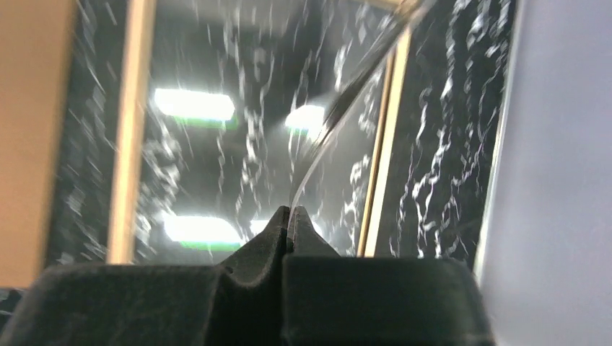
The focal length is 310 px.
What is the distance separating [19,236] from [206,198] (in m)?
0.198

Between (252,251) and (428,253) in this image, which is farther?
(428,253)

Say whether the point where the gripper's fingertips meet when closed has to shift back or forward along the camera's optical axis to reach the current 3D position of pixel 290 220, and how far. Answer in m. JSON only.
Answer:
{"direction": "back", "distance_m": 0.029}

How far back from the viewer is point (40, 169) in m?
0.333

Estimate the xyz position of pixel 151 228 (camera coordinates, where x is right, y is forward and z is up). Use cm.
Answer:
(-18.6, 37.5, -6.3)

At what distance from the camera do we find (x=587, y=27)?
0.435 meters

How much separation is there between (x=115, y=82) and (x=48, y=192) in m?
0.140

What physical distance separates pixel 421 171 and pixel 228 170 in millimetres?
286

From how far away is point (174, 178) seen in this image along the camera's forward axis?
14.79 inches

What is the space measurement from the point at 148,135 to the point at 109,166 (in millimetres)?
55

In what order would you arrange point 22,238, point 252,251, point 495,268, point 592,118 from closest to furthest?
1. point 252,251
2. point 22,238
3. point 592,118
4. point 495,268

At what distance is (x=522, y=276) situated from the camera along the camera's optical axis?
508 mm

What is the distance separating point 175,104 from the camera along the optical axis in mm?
365

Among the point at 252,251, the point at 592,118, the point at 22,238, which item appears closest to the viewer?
the point at 252,251

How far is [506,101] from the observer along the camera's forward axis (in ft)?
1.671

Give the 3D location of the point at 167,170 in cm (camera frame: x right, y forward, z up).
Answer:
(-16.6, 37.3, 0.7)

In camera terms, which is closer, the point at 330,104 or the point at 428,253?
the point at 330,104

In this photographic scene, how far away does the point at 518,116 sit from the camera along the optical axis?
1.696 ft

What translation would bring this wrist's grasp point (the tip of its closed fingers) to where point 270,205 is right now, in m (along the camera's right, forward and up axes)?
(-0.039, 0.266, -0.022)

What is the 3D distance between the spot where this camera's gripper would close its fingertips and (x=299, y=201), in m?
0.277

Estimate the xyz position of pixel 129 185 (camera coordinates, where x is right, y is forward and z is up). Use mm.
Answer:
(-200, 351, -11)

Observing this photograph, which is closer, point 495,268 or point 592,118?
point 592,118

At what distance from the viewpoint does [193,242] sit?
391mm

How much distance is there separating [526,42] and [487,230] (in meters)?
0.317

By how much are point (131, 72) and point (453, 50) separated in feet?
1.441

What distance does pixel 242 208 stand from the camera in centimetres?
40.5

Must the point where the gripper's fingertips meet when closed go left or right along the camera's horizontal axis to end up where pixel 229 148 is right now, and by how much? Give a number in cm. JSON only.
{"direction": "left", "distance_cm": 8.9}
